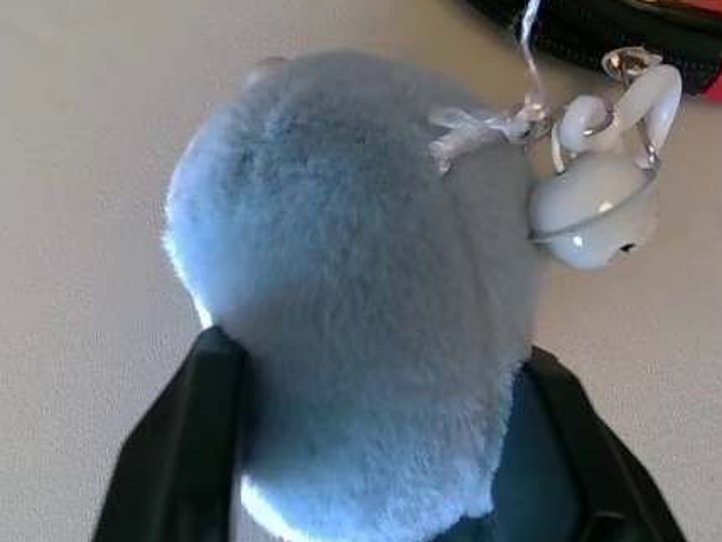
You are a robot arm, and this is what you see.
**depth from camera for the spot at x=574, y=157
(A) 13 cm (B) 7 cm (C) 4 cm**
A

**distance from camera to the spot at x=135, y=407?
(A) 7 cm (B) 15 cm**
B

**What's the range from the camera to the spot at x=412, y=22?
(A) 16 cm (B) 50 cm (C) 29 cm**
A

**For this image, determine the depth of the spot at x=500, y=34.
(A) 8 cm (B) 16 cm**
B

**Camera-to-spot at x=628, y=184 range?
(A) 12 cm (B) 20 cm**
A

